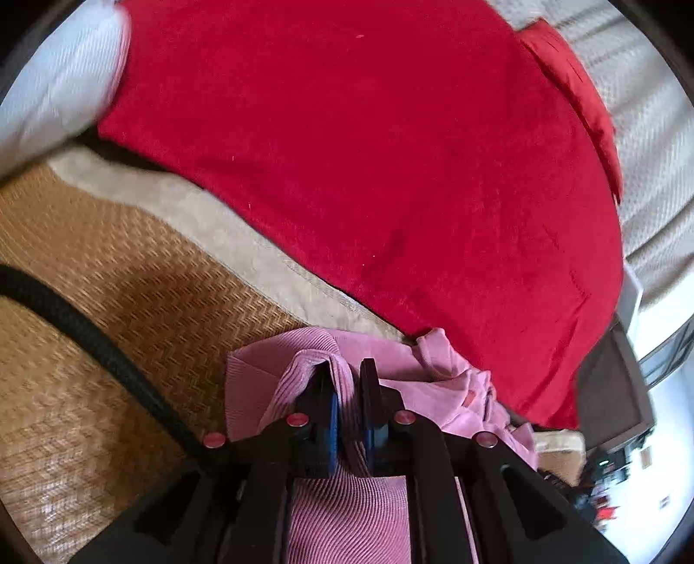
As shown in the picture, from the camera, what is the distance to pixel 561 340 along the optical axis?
0.402 meters

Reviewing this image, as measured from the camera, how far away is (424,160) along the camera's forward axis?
0.259 m

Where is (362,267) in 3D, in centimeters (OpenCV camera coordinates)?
(1.7, -3.3, 27.7)

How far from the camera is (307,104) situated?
0.210 m

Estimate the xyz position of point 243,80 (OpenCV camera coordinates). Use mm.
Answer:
(-100, -214, 182)

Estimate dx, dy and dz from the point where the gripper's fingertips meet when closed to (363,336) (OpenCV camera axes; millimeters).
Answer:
(15, -3, 102)

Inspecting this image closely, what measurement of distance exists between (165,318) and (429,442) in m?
0.149

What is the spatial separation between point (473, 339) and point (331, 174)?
0.278 m

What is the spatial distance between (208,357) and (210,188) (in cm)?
15.0

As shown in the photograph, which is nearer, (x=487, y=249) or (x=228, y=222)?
(x=228, y=222)

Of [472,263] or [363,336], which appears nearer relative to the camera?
[363,336]

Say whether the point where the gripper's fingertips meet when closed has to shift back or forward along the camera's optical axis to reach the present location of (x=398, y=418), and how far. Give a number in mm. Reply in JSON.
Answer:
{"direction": "back", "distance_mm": 50}

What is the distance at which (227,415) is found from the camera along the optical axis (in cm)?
13.2

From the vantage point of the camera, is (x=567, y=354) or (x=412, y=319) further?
(x=567, y=354)

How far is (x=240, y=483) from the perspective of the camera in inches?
2.42

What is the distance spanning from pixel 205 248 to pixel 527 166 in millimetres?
412

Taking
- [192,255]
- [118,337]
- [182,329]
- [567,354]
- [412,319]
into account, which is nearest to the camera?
[118,337]

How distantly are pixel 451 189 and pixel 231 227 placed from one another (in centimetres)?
23.9

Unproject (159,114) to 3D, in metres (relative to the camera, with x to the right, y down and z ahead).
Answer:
(-0.178, -0.177, 0.161)

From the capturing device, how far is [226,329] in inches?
6.35

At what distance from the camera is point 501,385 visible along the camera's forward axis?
383 mm

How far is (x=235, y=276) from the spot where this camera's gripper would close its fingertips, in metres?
0.111

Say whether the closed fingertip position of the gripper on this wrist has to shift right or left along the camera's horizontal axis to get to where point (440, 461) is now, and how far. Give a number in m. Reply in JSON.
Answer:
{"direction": "right", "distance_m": 0.025}

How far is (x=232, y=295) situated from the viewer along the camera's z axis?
17.6 centimetres

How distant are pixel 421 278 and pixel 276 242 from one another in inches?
6.43

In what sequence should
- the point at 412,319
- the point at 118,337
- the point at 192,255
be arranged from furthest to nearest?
the point at 412,319, the point at 192,255, the point at 118,337

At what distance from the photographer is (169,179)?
173 mm
